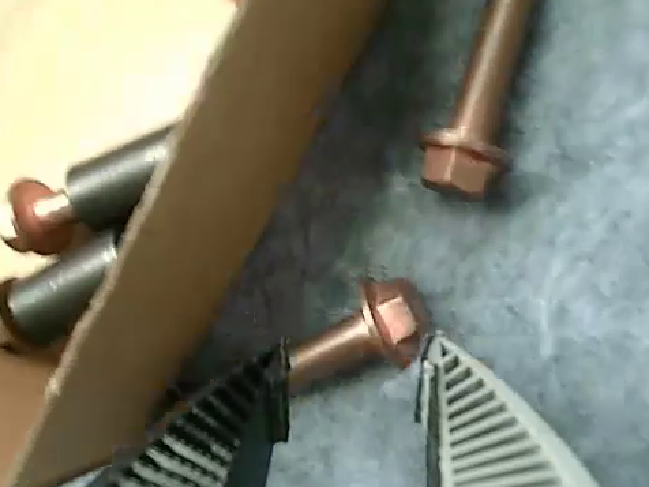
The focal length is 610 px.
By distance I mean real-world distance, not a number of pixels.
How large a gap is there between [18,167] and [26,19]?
41 millimetres

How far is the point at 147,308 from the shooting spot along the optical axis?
0.410 ft

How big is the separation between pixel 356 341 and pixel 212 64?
64 millimetres

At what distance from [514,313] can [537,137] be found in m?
0.038

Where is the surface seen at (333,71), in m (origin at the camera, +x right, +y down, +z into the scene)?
(0.002, -0.038, 0.139)

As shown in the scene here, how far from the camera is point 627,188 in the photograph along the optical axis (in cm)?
12.8

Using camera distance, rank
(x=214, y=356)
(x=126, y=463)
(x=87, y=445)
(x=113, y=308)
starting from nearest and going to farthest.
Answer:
(x=126, y=463) < (x=113, y=308) < (x=87, y=445) < (x=214, y=356)

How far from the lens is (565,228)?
131mm

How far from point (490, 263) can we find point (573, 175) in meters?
0.025

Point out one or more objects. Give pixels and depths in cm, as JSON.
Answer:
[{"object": "copper bolt", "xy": [375, 323], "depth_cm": 13.0}]

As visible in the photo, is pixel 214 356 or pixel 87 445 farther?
pixel 214 356

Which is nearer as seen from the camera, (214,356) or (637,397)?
(637,397)

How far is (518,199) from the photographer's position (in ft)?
0.440

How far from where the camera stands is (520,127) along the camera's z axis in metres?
0.135

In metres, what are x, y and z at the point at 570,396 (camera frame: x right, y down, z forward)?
(0.052, 0.032, 0.129)

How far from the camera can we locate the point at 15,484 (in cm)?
11.7

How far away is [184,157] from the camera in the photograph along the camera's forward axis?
0.356 ft

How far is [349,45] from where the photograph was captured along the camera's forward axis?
0.459 ft
